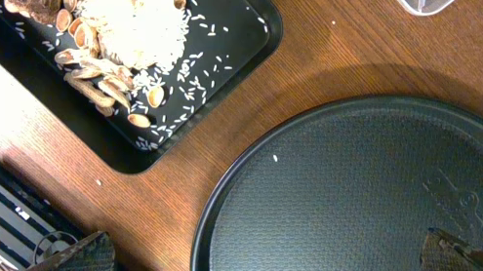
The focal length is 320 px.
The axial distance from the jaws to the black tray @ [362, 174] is 19.4 cm.
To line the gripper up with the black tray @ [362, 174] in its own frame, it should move 9.0 cm right and 10.0 cm down.
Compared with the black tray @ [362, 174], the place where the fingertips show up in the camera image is lower.
